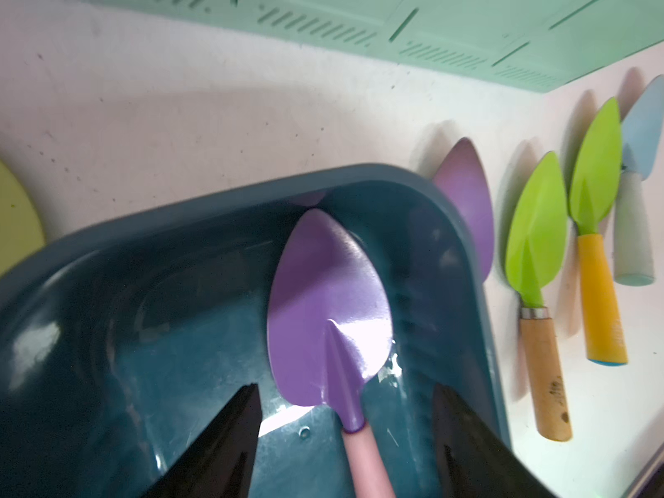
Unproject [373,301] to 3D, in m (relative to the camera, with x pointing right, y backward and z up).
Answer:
(0.024, -0.158, -0.028)

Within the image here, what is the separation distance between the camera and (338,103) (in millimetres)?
156

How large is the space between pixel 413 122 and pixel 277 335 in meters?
0.145

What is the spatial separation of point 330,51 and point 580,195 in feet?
0.814

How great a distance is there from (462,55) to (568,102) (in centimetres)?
14.5

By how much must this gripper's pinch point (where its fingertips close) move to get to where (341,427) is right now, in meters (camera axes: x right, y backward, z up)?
(0.002, -0.074, -0.052)

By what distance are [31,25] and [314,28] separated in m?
0.112

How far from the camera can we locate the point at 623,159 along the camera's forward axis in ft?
0.878

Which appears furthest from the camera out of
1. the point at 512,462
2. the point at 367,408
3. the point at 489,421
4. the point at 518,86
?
the point at 518,86

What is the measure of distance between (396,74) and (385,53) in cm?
1.4

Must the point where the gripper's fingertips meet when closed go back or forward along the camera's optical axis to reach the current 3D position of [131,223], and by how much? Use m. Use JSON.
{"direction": "back", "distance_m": 0.021}

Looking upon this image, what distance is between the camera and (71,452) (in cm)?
10.4

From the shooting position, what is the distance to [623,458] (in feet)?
0.966

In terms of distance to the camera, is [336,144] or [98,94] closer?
[98,94]

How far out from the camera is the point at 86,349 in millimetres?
117

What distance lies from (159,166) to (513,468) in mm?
158

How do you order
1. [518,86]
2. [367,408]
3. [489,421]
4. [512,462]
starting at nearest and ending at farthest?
[512,462] → [489,421] → [367,408] → [518,86]

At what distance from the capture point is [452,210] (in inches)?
4.40

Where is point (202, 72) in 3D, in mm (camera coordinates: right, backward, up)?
(-60, -132, 78)

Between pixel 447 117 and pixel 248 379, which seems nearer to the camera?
pixel 248 379

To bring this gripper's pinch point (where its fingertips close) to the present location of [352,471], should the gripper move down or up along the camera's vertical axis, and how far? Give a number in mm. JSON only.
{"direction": "down", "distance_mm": 71}

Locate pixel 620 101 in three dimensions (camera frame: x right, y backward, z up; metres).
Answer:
(0.288, -0.262, 0.137)

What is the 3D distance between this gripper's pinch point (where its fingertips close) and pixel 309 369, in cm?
6.3

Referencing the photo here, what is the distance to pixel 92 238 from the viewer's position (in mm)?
72

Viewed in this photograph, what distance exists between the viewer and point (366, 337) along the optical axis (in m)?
0.161

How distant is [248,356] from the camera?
149mm
